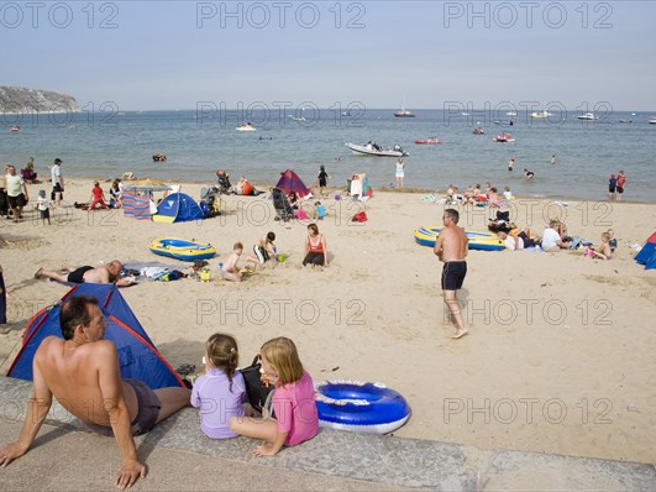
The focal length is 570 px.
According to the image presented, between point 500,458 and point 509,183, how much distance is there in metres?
26.6

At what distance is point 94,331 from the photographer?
3204 mm

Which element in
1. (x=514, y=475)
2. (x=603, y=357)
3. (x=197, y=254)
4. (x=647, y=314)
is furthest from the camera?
(x=197, y=254)

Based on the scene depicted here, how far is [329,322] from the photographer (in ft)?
28.4

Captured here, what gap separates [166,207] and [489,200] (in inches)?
409

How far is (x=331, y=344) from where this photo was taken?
7.85 metres

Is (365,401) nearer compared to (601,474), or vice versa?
(601,474)

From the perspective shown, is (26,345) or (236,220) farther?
(236,220)

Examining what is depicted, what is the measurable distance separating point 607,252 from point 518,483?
10870 millimetres

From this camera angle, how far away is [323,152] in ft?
150

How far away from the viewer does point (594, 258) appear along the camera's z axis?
12455mm

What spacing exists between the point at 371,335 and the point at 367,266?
11.8ft

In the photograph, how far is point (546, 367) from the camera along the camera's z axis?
728cm

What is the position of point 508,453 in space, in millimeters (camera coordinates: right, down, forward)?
(1003, 1151, 3168)

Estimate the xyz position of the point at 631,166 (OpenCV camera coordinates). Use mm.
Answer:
(19302, -5062, 36336)

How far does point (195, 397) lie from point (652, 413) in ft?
16.6

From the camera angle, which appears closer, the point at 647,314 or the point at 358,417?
the point at 358,417

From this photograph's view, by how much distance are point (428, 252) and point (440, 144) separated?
1698 inches

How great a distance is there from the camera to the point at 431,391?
6606 mm

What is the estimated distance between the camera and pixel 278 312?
8979mm

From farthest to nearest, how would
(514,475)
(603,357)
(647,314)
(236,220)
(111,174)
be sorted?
(111,174), (236,220), (647,314), (603,357), (514,475)

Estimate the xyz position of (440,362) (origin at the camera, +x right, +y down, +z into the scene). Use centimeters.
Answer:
(145, 151, 734)

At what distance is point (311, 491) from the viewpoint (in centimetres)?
288
